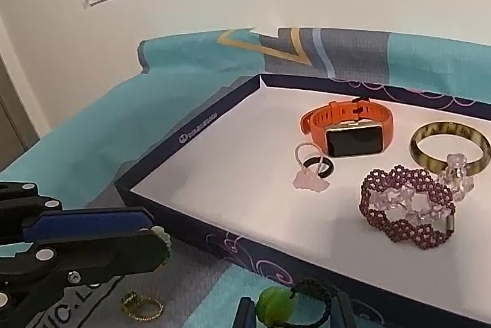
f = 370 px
Q: Which image direction, right or left, takes a centred tool away from the orange watch?
A: left
Q: Suppose the image is cut down the middle and the two halves trade places. Would the orange watch then sit in the left-hand half?
A: yes
